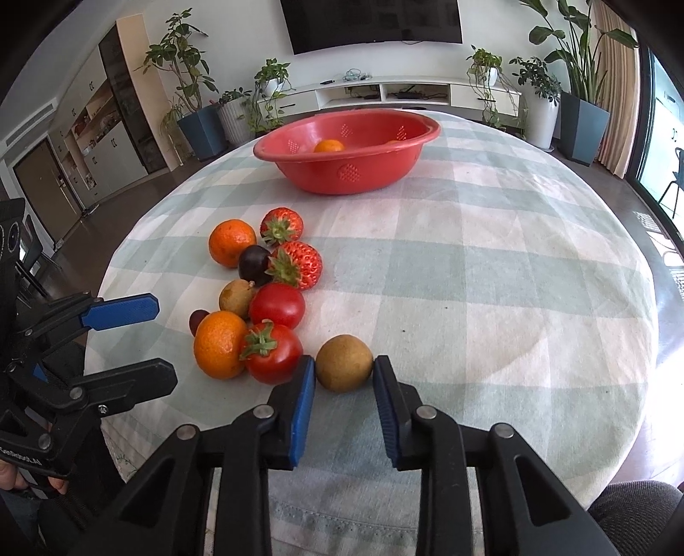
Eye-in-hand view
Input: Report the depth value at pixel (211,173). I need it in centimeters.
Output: It's about 37 cm away.
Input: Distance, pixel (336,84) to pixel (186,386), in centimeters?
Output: Approximately 214 cm.
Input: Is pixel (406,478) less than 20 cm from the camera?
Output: yes
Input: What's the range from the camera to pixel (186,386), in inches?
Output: Pixel (186,386) sits about 5 in away.
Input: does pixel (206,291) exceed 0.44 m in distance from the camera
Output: no
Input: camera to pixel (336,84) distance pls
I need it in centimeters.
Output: About 150 cm from the camera.
